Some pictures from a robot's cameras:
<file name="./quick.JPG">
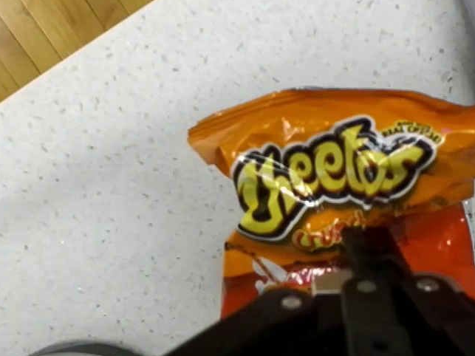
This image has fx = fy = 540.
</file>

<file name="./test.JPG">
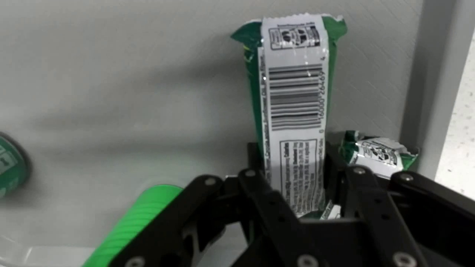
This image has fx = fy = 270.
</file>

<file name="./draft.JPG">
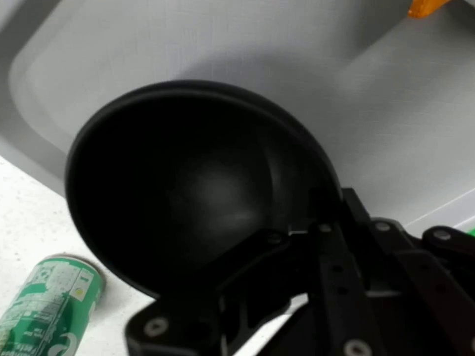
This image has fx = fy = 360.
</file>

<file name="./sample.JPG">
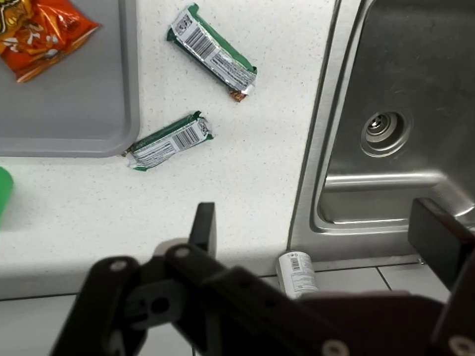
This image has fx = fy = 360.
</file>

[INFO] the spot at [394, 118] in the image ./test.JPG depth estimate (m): 0.180
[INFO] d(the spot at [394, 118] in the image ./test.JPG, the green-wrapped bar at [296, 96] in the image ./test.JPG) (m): 0.093
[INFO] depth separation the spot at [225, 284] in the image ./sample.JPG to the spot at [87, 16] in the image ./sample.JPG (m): 0.329
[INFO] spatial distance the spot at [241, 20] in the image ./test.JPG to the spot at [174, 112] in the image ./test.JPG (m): 0.079
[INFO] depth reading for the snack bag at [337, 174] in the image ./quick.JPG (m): 0.151
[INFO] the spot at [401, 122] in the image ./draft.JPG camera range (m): 0.224
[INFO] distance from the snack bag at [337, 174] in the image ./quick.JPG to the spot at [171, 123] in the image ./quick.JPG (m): 0.137
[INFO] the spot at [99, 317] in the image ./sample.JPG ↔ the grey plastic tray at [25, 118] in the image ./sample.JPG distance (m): 0.474
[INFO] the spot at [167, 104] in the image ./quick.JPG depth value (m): 0.267
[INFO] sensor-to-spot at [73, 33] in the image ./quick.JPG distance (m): 1.158
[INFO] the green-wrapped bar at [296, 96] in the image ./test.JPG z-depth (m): 0.127
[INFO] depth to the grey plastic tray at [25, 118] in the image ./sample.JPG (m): 0.477
